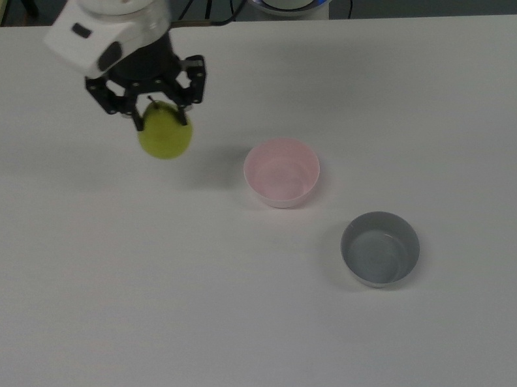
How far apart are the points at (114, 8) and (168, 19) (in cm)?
6.9
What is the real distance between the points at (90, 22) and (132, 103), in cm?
15.2
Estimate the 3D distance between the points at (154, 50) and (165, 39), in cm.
2.0
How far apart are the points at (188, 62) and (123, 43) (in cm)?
12.4
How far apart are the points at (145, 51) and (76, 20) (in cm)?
7.2
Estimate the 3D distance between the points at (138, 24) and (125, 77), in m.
0.09
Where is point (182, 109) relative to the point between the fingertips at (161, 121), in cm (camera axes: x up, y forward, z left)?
1.0, -3.0, -3.6
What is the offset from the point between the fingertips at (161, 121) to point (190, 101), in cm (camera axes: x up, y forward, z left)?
1.9, -3.4, -4.8
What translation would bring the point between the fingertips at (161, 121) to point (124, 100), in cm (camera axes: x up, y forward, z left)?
1.6, -5.1, 3.1
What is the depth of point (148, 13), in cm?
57.0
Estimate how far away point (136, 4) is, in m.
0.55
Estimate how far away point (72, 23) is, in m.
0.56
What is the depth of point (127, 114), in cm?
73.1
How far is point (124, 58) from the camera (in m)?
0.62
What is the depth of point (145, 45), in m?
0.61
